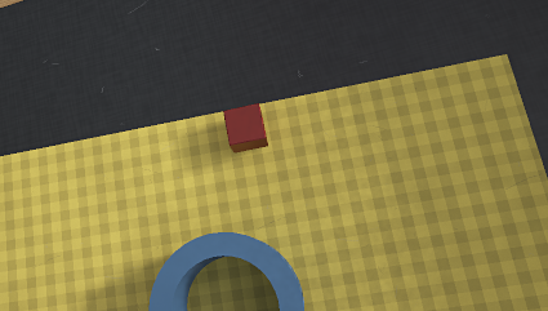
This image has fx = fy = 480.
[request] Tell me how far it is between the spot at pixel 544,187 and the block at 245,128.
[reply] around 23 cm
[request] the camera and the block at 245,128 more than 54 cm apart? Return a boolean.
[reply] false
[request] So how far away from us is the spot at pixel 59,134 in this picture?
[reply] around 42 cm
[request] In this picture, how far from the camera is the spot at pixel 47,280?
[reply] around 39 cm
